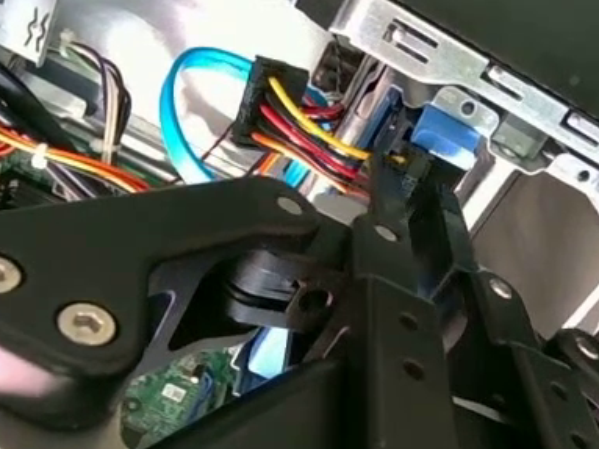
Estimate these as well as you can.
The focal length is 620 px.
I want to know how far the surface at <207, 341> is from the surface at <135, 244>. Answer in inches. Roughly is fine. 1 inch
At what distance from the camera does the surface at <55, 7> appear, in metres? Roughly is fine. 0.25 metres
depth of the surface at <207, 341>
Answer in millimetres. 107 millimetres
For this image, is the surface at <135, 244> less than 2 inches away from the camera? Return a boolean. false
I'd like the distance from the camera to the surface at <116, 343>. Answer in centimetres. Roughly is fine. 7 centimetres
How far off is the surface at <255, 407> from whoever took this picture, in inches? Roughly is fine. 3 inches
